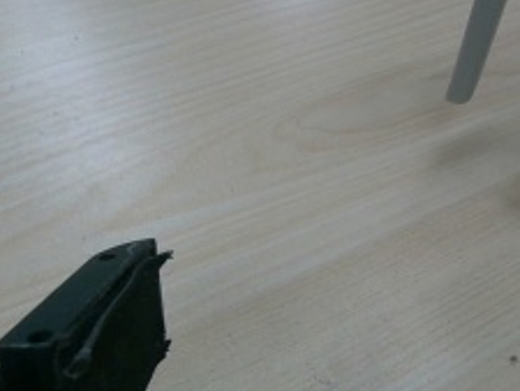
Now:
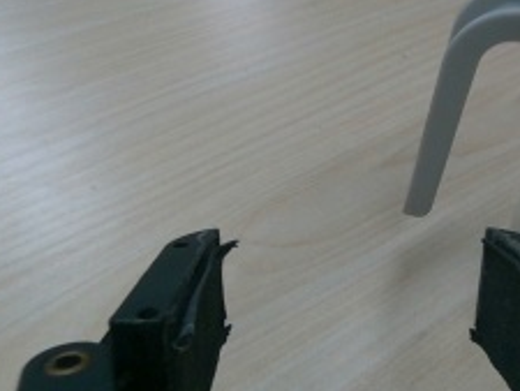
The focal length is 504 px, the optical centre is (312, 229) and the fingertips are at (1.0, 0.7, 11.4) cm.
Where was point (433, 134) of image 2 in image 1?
[478, 27]
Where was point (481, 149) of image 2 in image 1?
out of view
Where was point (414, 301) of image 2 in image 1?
[448, 180]
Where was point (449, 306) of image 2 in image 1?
[479, 188]
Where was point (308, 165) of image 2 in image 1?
[362, 73]
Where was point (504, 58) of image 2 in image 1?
out of view
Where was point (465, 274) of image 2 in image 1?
[498, 164]
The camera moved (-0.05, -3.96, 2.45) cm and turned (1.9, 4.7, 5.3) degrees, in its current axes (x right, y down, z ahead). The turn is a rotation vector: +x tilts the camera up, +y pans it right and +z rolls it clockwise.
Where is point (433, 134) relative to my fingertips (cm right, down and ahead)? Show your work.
Match in image 1: (478, 27)
Lens distortion: small
Corrected for the turn = (478, 27) rotated by (-1.9, -4.7, -5.3) degrees = (414, 38)
Disparity in y = 38 - 134 = -96 px
Pixels from centre = 38 - 229 = -191 px
Depth = (focal length · move down - pixels from centre · move ahead) / disparity = (504 · (-3.96) - (-191) · 2.45) / (-96) = (-1995.84 - (-467.95)) / (-96) = -1527.89 / (-96) = 15.9 cm
Right of the camera = (x - centre x) · depth / focal length = (433 - 312) · 15.9 / 504 = 3.8 cm
Down from the camera = (y - centre y) · depth / focal length = (134 - 229) · 15.9 / 504 = -3.0 cm
Offset = (right, down, depth) - fingertips = (3.8, -3.0, 15.9) - (1.0, 0.7, 11.4) = (2.8, -3.7, 4.5) cm
Between the fingers? no
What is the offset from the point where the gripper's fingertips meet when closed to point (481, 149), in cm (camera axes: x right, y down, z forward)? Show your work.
Match in image 1: out of view, so can't triangulate
Estimated depth ≈ 22.4 cm
Right of the camera = (x - centre x) · depth / focal length = (481 - 312) · 22.4 / 504 = 7.5 cm
Down from the camera = (y - centre y) · depth / focal length = (149 - 229) · 22.4 / 504 = -3.6 cm
Offset = (right, down, depth) - fingertips = (7.5, -3.6, 22.4) - (1.0, 0.7, 11.4) = (6.5, -4.3, 11.0) cm
Between the fingers? no
